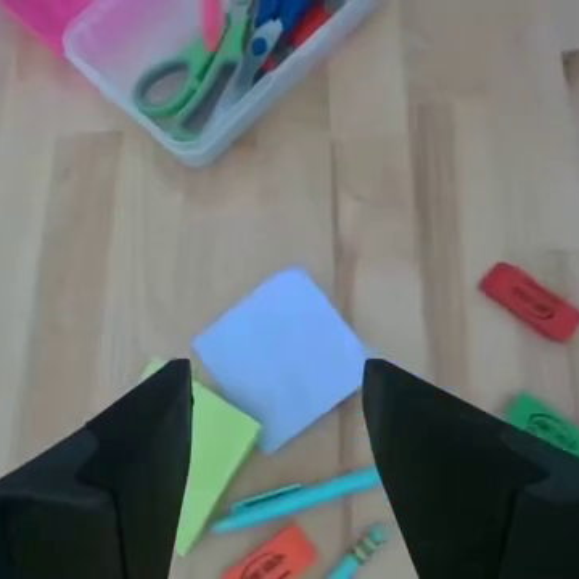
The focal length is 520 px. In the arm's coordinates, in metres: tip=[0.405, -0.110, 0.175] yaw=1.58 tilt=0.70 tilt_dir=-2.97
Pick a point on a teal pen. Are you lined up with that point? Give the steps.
Teal pen: pixel (272, 505)
Going straight down, the gripper lands at: (298, 442)
Error right in the image ≈ -0.014 m
Error up in the image ≈ -0.031 m
Image right, in the arm's axes = (cos(yaw), sin(yaw)) = (cos(1.58), sin(1.58)) = (-0.009, 1.000)
Image up, in the arm's axes = (-sin(yaw), cos(yaw)) = (-1.000, -0.009)
Move = error right × image right + error up × image up = -0.014 × (-0.009, 1.000) + (-0.031) × (-1.000, -0.009) = (0.031, -0.014) m
New position = tip + move = (0.405, -0.110) + (0.031, -0.014) = (0.436, -0.124) m
Distance to move = √(0.031² + (-0.014)²) = 0.034 m
Lined up (within 0.02 m)? 0.034 ≥ 0.02, so no
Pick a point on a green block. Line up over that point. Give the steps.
Green block: pixel (534, 417)
Going straight down, the gripper lands at: (298, 442)
Error right in the image ≈ 0.116 m
Error up in the image ≈ 0.010 m
Image right, in the arm's axes = (cos(yaw), sin(yaw)) = (cos(1.58), sin(1.58)) = (-0.009, 1.000)
Image up, in the arm's axes = (-sin(yaw), cos(yaw)) = (-1.000, -0.009)
Move = error right × image right + error up × image up = 0.116 × (-0.009, 1.000) + 0.010 × (-1.000, -0.009) = (-0.011, 0.116) m
New position = tip + move = (0.405, -0.110) + (-0.011, 0.116) = (0.394, 0.006) m
Distance to move = √((-0.011)² + 0.116²) = 0.117 m
Lined up before the move (within 0.02 m)? 0.117 ≥ 0.02, so no
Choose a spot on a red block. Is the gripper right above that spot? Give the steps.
Red block: pixel (544, 311)
Going straight down, the gripper lands at: (298, 442)
Error right in the image ≈ 0.130 m
Error up in the image ≈ 0.063 m
Image right, in the arm's axes = (cos(yaw), sin(yaw)) = (cos(1.58), sin(1.58)) = (-0.009, 1.000)
Image up, in the arm's axes = (-sin(yaw), cos(yaw)) = (-1.000, -0.009)
Move = error right × image right + error up × image up = 0.130 × (-0.009, 1.000) + 0.063 × (-1.000, -0.009) = (-0.064, 0.129) m
New position = tip + move = (0.405, -0.110) + (-0.064, 0.129) = (0.341, 0.019) m
Distance to move = √((-0.064)² + 0.129²) = 0.144 m
Lined up (within 0.02 m)? 0.144 ≥ 0.02, so no
